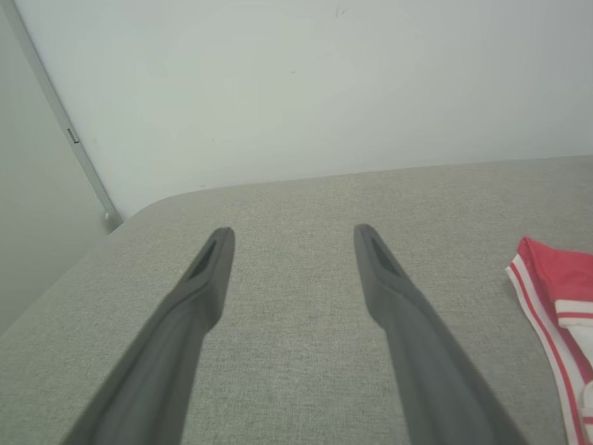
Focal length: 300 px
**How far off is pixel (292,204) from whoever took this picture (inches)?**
Around 17.0 inches.

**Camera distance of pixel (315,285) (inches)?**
Around 11.0 inches.

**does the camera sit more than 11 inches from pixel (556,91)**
Yes.

